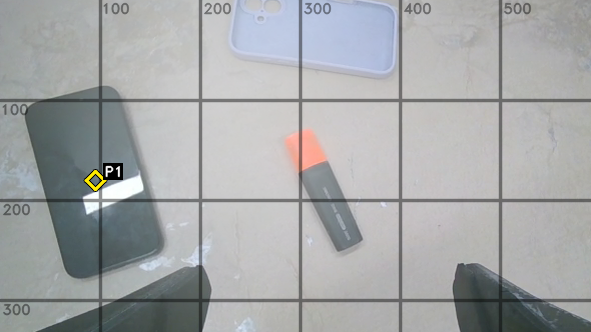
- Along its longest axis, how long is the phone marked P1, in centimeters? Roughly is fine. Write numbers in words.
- fifteen centimetres
